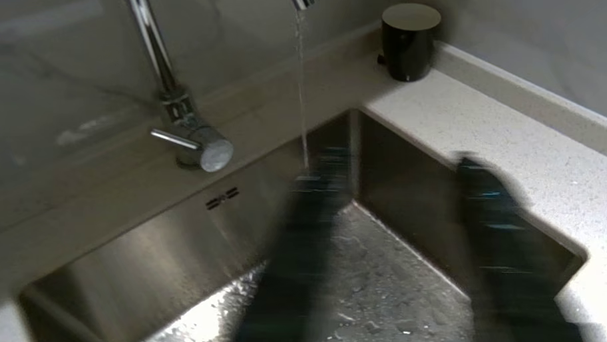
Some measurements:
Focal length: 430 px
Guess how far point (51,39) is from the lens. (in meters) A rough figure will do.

0.49

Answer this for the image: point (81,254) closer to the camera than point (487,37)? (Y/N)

Y

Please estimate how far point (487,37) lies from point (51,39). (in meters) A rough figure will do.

0.55

